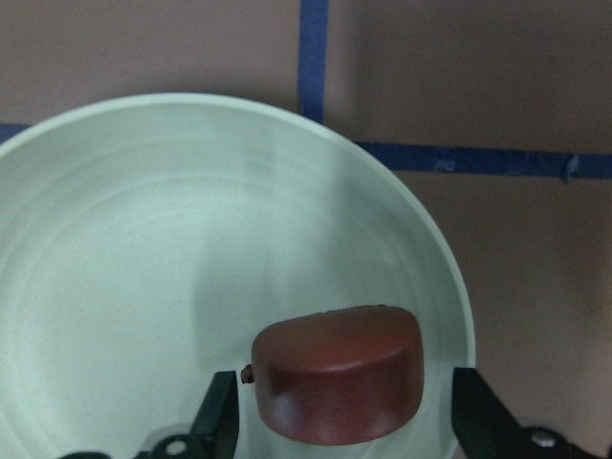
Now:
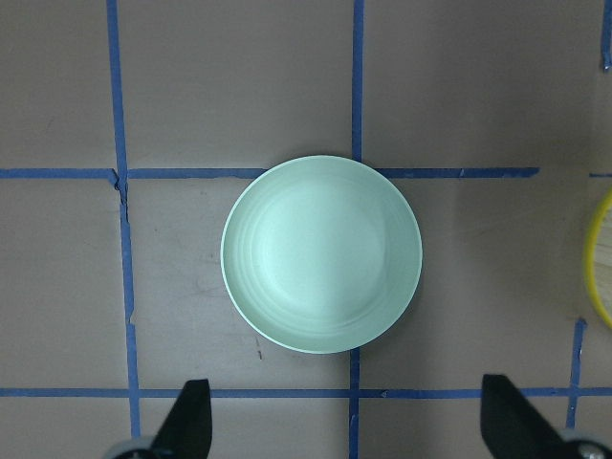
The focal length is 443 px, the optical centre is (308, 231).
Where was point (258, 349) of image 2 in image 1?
out of view
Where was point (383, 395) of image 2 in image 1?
out of view
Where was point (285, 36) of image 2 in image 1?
out of view
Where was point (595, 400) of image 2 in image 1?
out of view
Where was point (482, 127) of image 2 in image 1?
out of view
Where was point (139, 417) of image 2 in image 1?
out of view
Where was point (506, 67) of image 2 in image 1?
out of view
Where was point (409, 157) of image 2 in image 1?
[452, 116]
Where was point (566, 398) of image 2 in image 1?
out of view
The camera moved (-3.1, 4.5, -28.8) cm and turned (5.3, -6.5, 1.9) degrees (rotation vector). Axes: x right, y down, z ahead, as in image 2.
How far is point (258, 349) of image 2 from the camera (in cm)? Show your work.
Same point in image 1: out of view, so can't triangulate
Estimated depth ≈ 48.1 cm
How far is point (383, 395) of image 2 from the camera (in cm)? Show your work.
Same point in image 1: out of view, so can't triangulate
Estimated depth ≈ 48.8 cm
